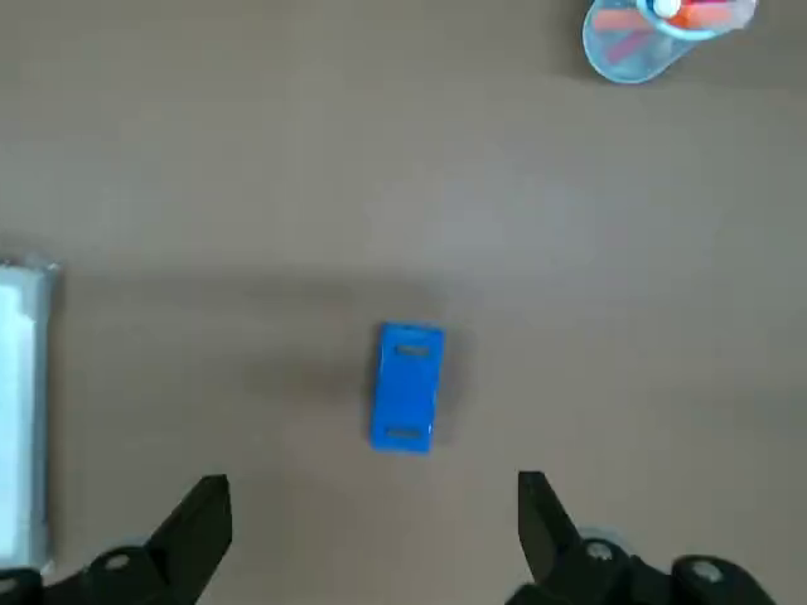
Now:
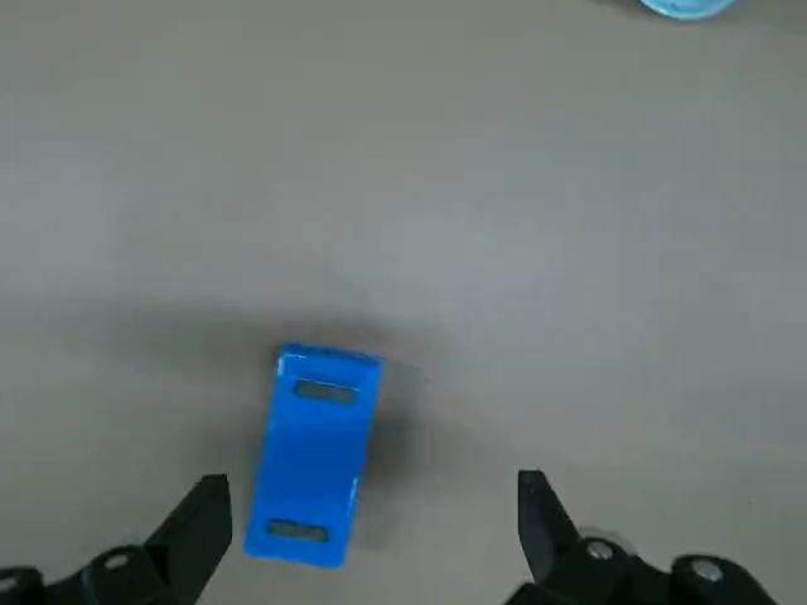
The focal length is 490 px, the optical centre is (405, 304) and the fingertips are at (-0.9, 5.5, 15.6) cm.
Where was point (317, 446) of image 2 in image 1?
[409, 384]
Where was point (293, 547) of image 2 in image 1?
[398, 441]
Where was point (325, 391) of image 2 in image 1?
[412, 351]
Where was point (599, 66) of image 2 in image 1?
[572, 122]
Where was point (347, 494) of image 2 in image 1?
[429, 413]
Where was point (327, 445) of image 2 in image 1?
[415, 383]
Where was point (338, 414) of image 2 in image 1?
[420, 365]
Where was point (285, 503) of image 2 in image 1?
[392, 417]
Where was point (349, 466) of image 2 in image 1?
[429, 397]
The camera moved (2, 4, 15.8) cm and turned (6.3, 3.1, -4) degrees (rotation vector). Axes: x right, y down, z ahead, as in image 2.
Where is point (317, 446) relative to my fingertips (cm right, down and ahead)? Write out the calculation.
Match in image 1: (409, 384)
Lens distortion: small
With the camera's turn undone = (409, 384) rotated by (-6.3, -3.1, 4) degrees = (375, 440)
Disparity in x = 375 − 317 = 58 px
Pixels from centre = 375 − 405 = -30 px
Depth = (focal length × move right − pixels from centre × move ahead) / disparity = (490 × 2 − (-30) × 15.8) / 58 = (980 − (-474)) / 58 = 1454 / 58 = 25.1 cm
Right of the camera = (x − centre x) × depth / focal length = (317 − 405) × 25.1 / 490 = -4.5 cm
Down from the camera = (y − centre y) × depth / focal length = (446 − 304) × 25.1 / 490 = 7.3 cm
Offset = (right, down, depth) − fingertips = (-4.5, 7.3, 25.1) − (-0.9, 5.5, 15.6) = (-3.6, 1.8, 9.5) cm
Between the fingers? no
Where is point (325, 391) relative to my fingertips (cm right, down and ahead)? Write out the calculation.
Match in image 1: (412, 351)
Lens distortion: small
With the camera's turn undone = (412, 351) rotated by (-6.3, -3.1, 4) degrees = (380, 406)
Disparity in x = 380 − 325 = 55 px
Pixels from centre = 380 − 405 = -25 px
Depth = (focal length × move right − pixels from centre × move ahead) / disparity = (490 × 2 − (-25) × 15.8) / 55 = (980 − (-395)) / 55 = 1375 / 55 = 25.0 cm
Right of the camera = (x − centre x) × depth / focal length = (325 − 405) × 25.0 / 490 = -4.1 cm
Down from the camera = (y − centre y) × depth / focal length = (391 − 304) × 25.0 / 490 = 4.4 cm
Offset = (right, down, depth) − fingertips = (-4.1, 4.4, 25.0) − (-0.9, 5.5, 15.6) = (-3.2, -1.1, 9.4) cm
Between the fingers? no
